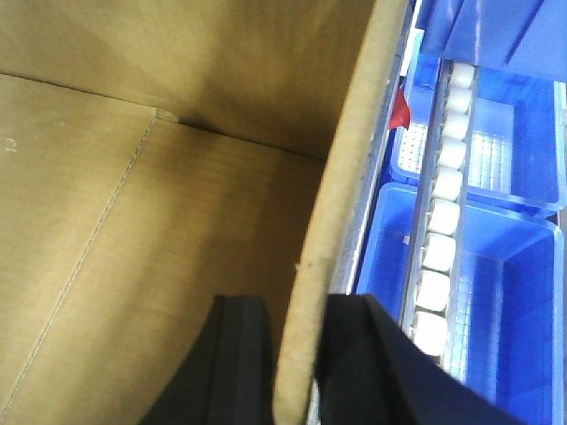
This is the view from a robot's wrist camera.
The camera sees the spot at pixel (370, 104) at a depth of 113mm.
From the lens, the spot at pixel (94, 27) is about 264mm away.
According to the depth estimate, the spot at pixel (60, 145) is 321mm from the camera.
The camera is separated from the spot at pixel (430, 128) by 492mm.
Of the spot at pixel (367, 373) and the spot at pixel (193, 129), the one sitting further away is the spot at pixel (193, 129).
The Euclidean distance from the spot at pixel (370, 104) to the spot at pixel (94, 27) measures 213mm.
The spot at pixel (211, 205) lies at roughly 307mm from the camera.
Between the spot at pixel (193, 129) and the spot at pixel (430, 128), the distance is 276mm.
